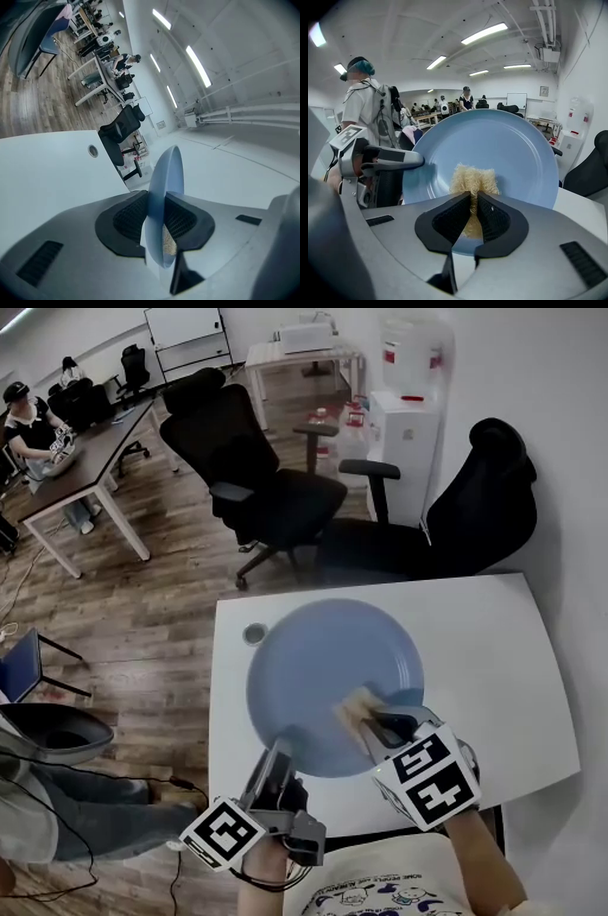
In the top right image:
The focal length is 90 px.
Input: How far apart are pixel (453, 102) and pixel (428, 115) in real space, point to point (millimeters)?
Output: I get 2753 mm.
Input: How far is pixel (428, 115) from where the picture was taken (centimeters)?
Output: The camera is 434 cm from pixel (428, 115).
